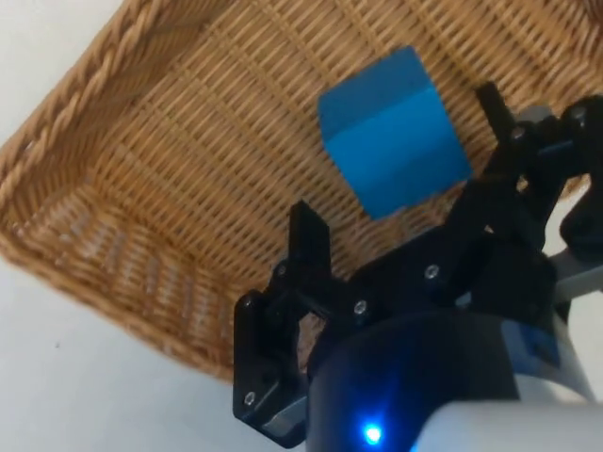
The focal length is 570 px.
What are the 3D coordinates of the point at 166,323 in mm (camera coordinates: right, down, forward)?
(-76, 48, 318)

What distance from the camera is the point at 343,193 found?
0.31 meters

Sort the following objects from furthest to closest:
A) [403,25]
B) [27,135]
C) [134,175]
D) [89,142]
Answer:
1. [134,175]
2. [89,142]
3. [403,25]
4. [27,135]

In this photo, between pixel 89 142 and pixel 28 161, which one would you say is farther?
pixel 89 142

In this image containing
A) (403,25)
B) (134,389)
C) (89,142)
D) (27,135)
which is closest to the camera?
(27,135)

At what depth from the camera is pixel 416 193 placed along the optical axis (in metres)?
0.26

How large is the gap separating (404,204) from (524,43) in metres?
0.10

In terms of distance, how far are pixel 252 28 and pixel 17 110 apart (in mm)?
138

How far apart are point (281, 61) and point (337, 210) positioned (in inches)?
3.43

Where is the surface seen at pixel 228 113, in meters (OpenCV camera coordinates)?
(-0.038, -0.062, 0.290)

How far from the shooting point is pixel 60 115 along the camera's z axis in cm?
24.5

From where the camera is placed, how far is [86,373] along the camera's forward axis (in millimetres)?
421

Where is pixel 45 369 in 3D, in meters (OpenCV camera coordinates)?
(-0.187, 0.097, 0.420)

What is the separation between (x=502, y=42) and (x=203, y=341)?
220 millimetres

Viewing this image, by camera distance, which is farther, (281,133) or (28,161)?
(281,133)

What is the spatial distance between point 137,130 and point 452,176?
0.527 feet

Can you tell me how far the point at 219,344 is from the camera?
1.095 feet

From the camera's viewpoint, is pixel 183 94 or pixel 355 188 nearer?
pixel 355 188

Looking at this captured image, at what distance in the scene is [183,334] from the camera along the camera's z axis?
322mm

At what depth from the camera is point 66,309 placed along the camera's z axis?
1.270ft

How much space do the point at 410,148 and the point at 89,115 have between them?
0.470ft

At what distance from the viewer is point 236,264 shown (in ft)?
1.13

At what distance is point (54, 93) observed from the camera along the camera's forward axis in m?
0.24
